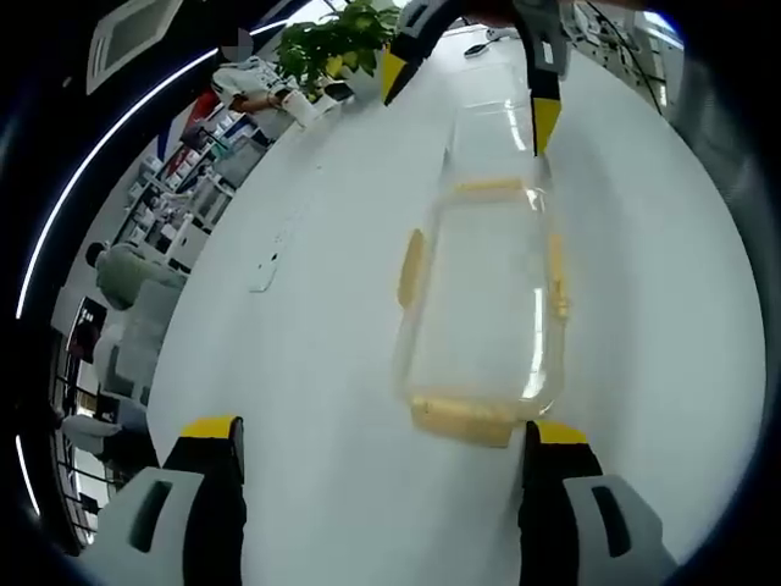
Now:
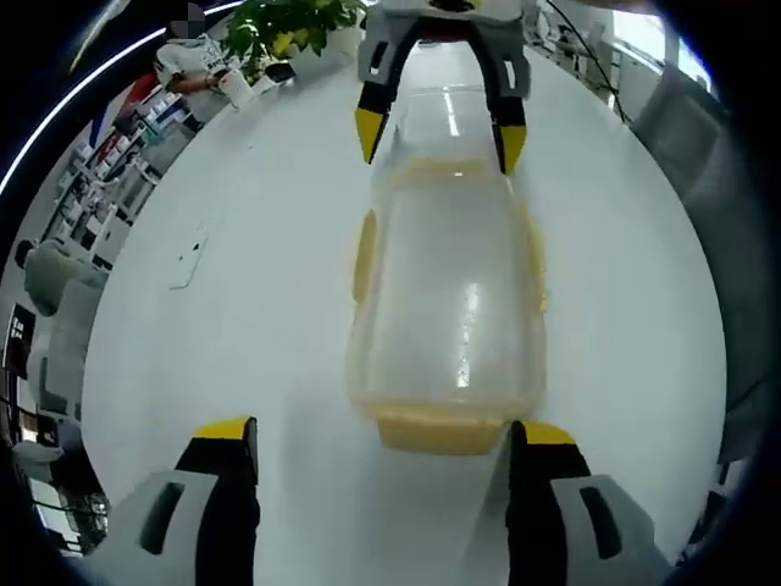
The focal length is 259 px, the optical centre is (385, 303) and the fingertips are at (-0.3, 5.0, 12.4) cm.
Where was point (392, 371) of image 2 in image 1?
[430, 370]
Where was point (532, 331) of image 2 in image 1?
[554, 337]
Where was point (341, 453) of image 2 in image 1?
[383, 443]
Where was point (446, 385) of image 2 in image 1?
[476, 383]
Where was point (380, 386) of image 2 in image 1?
[419, 383]
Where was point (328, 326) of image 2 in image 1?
[380, 329]
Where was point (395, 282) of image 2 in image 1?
[438, 291]
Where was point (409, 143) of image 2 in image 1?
[457, 162]
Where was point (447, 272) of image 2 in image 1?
[483, 282]
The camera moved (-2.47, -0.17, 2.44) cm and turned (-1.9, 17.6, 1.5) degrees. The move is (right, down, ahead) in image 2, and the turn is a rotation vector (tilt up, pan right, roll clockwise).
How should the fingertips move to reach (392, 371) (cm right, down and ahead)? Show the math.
Same point in image 1: (430, 370)
Lens distortion: small
Without the rotation = (430, 370) rotated by (1.9, -17.6, -1.5) degrees = (351, 360)
Parallax in x = 351 - 392 = -41 px
Pixels from centre = 351 - 385 = -34 px
Depth = (focal length · move right - pixels from centre · move ahead) / parallax = (259 · (-2.47) - (-34) · 2.44) / (-41) = (-639.73 - (-82.96)) / (-41) = -556.77 / (-41) = 13.6 cm
Right of the camera = (x - centre x) · depth / focal length = (392 - 385) · 13.6 / 259 = 0.4 cm
Down from the camera = (y - centre y) · depth / focal length = (371 - 303) · 13.6 / 259 = 3.6 cm
From the fingertips = (right, down, depth) - fingertips = (0.4, 3.6, 13.6) - (-0.3, 5.0, 12.4) = (0.7, -1.4, 1.2) cm
Between the fingers? maybe
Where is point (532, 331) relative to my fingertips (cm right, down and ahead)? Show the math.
Same point in image 1: (554, 337)
Lens distortion: too large to triangulate
Estimated depth ≈ 12.9 cm
Right of the camera ≈ 8.4 cm
Down from the camera ≈ 1.6 cm
From the fingertips = (right, down, depth) - fingertips = (8.4, 1.6, 12.9) - (-0.3, 5.0, 12.4) = (8.7, -3.4, 0.5) cm
Between the fingers? no
